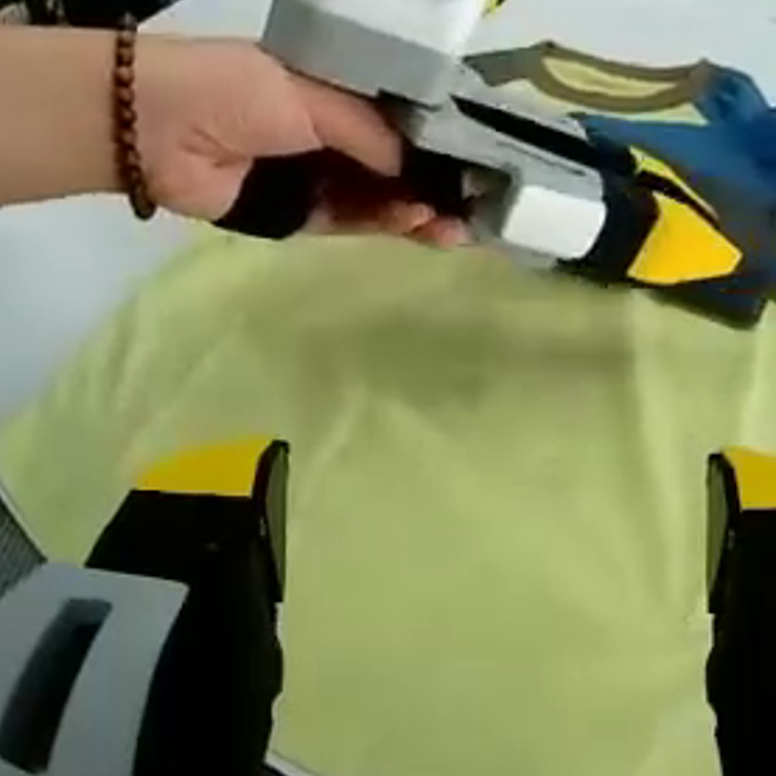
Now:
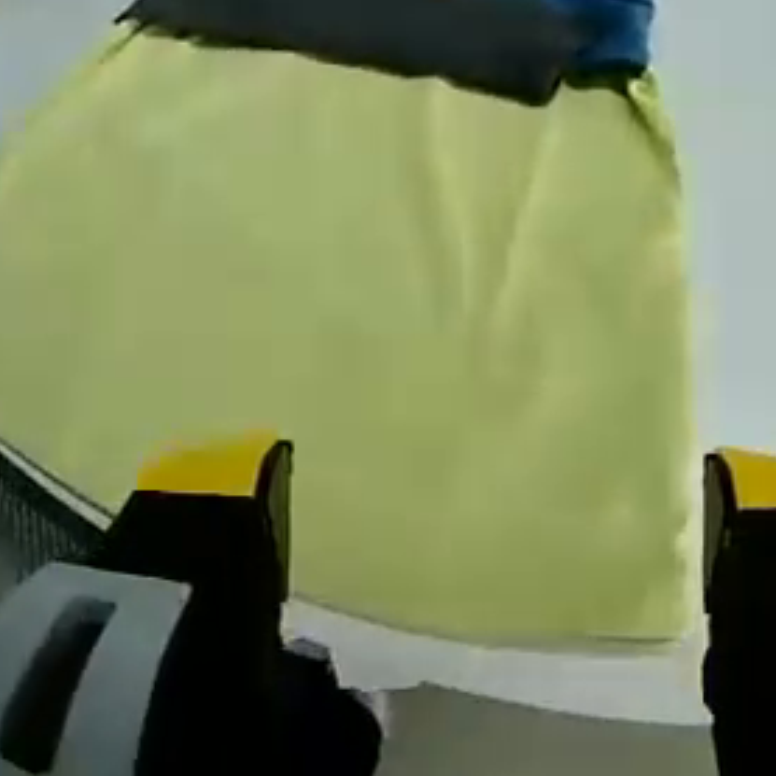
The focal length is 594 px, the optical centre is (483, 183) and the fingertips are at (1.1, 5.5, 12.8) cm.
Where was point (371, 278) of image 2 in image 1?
[573, 543]
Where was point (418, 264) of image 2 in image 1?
[623, 529]
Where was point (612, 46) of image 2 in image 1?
out of view
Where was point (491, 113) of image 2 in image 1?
[693, 334]
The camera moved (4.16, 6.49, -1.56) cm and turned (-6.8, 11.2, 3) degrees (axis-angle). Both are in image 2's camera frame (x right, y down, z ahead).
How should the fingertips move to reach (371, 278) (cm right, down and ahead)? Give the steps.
Match in image 1: (573, 543)
Lens distortion: too large to triangulate
Depth ≈ 20.6 cm
Right of the camera ≈ -4.0 cm
Down from the camera ≈ 3.4 cm
From the fingertips = (right, down, depth) - fingertips = (-4.0, 3.4, 20.6) - (1.1, 5.5, 12.8) = (-5.1, -2.1, 7.8) cm
Would closing now pinch that exact spot? no
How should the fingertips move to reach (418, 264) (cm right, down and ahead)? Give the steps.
Match in image 1: (623, 529)
Lens distortion: too large to triangulate
Depth ≈ 21.1 cm
Right of the camera = (x - centre x) · depth / focal length = (418 - 483) · 21.1 / 594 = -2.3 cm
Down from the camera = (y - centre y) · depth / focal length = (264 - 183) · 21.1 / 594 = 2.9 cm
From the fingertips = (right, down, depth) - fingertips = (-2.3, 2.9, 21.1) - (1.1, 5.5, 12.8) = (-3.4, -2.6, 8.3) cm
Would closing now pinch that exact spot? no
